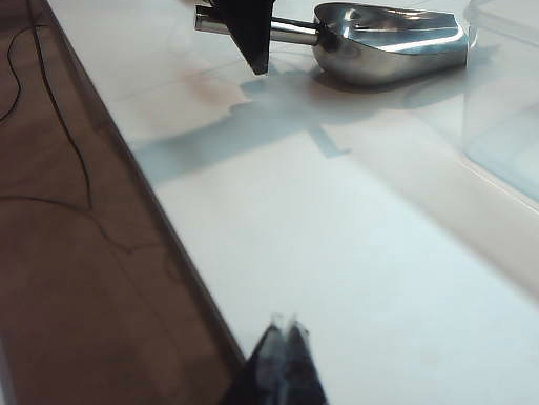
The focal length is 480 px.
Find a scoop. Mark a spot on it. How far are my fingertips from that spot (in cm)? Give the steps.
Where the fingertips would meet: pixel (280, 337), depth ≈ 9.6 cm
Scoop: pixel (367, 44), depth ≈ 38.9 cm
Ahead = object depth - fingertip depth = 38.9 - 9.6 = 29.3 cm
Right of the fingertips ≈ 4.3 cm
Down from the fingertips ≈ -12.4 cm
Straight-line distance = sqrt(ahead^2 + right^2 + down^2) = sqrt(29.3^2 + 4.3^2 + (-12.4)^2) = 32.1 cm
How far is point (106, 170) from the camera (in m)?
1.551
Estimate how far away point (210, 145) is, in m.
0.370
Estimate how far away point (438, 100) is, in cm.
39.5
